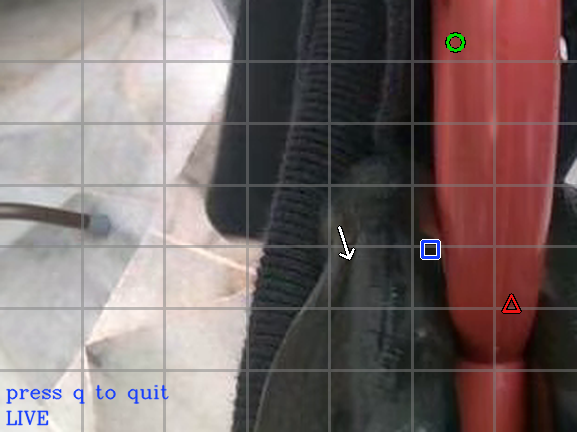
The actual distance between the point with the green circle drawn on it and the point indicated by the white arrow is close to 2cm.
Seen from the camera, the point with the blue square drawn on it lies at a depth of 7cm.
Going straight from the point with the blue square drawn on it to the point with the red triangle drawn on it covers 1cm.
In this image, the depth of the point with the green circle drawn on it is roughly 6cm.
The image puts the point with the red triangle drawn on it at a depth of 6cm.
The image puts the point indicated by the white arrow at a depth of 7cm.
